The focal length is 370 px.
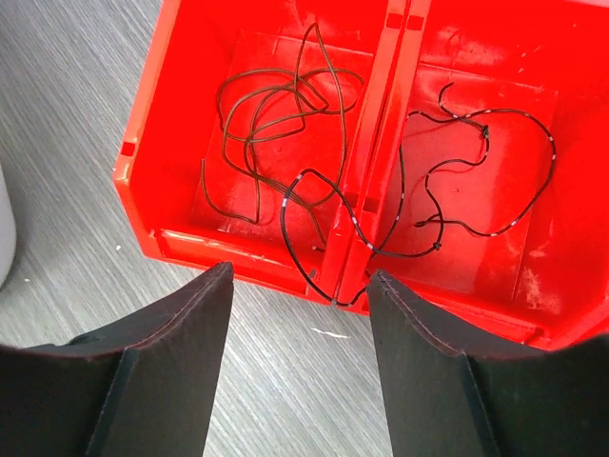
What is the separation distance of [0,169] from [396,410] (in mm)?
311

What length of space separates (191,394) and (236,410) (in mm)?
171

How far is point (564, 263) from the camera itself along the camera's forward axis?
0.19 metres

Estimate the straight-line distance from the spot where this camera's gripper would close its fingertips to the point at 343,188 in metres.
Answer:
0.05

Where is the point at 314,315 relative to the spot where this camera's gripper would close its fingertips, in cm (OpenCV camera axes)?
(0.8, 4.0, 9.7)

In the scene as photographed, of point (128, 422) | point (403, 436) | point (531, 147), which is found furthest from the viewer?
point (531, 147)

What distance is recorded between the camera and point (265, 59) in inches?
10.08

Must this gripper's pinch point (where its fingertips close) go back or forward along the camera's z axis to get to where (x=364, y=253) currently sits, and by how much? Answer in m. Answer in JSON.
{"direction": "forward", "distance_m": 0.031}

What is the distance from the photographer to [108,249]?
0.26 metres

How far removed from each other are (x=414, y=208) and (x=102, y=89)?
23.9 cm

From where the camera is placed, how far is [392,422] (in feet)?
0.34

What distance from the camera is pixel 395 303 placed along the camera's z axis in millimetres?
103

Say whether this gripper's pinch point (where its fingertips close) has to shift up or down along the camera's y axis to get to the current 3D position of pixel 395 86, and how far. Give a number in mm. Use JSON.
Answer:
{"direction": "up", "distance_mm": 84}

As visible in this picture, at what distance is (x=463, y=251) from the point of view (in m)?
0.24

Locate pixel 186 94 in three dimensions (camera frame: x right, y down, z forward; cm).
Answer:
(-6.8, -7.7, 21.4)

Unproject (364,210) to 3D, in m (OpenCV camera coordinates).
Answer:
(0.027, -0.008, 0.174)

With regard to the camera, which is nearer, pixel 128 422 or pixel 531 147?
pixel 128 422

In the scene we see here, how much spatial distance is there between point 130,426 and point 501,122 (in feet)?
0.85

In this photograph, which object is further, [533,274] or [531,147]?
[531,147]

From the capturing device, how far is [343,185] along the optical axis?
0.17 m

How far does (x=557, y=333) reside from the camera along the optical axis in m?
0.18

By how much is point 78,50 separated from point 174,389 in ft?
0.95

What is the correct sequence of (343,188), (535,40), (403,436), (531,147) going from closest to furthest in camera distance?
(403,436) → (343,188) → (535,40) → (531,147)

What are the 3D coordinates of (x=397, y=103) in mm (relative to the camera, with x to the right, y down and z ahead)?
(42, -58, 172)

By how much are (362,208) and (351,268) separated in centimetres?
3.1

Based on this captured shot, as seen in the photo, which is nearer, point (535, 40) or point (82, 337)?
point (82, 337)

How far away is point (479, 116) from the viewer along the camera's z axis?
0.24m
